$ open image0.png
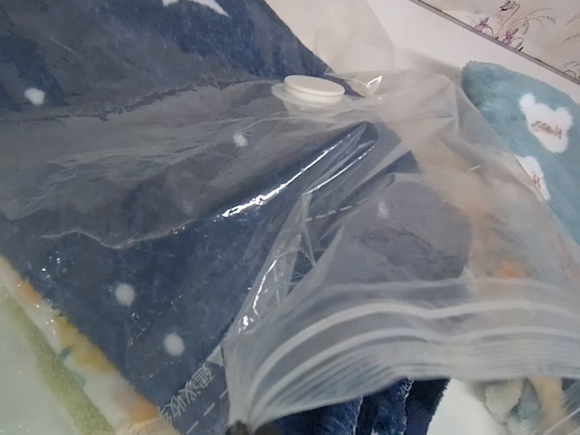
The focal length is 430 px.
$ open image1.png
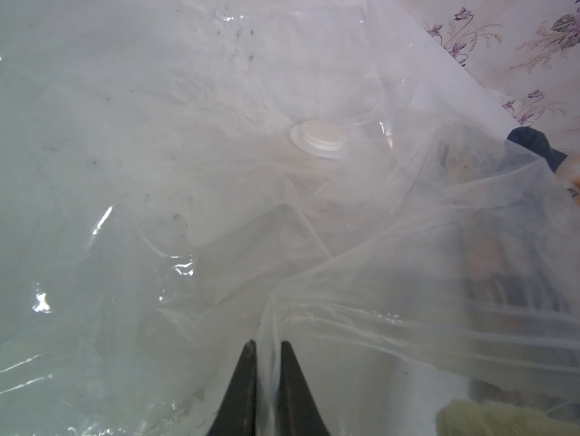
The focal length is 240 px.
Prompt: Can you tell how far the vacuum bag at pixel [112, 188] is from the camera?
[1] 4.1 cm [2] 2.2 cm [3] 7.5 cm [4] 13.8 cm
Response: [4] 13.8 cm

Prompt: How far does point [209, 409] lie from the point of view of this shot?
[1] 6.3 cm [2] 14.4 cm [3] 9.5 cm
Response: [2] 14.4 cm

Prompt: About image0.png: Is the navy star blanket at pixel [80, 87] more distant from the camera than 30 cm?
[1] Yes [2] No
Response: [2] No

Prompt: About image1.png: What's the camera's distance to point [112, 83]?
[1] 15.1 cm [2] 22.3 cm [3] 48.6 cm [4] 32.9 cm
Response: [1] 15.1 cm

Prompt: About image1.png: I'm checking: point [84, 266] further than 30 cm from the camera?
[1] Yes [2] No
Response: [2] No

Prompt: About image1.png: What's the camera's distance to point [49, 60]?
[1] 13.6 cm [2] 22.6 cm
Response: [1] 13.6 cm

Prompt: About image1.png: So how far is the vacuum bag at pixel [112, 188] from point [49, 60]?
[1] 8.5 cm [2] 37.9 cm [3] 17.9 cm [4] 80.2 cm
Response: [1] 8.5 cm

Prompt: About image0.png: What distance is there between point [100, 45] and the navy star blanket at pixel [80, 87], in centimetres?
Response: 2.8 cm

